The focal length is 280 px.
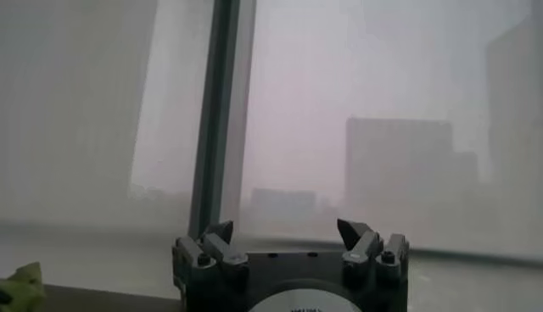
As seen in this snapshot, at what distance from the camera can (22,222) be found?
0.940 m

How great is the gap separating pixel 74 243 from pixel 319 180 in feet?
2.772

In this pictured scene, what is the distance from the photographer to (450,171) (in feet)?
2.980

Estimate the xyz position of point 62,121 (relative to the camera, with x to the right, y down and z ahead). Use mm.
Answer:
(-773, -145, 1012)

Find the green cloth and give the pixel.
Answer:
(21,283)

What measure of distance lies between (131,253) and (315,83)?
0.846 metres

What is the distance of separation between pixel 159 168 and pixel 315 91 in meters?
0.601

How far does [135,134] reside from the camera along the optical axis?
99.3 cm

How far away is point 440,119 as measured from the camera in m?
0.939

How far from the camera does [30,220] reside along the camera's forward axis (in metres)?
0.940

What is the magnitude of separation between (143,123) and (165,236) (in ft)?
1.331

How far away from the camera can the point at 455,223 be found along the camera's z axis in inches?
34.69

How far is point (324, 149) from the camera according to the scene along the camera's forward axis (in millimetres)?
939

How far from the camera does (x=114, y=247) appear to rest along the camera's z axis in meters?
0.920

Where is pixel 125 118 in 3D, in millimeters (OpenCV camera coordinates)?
(-537, -155, 1004)
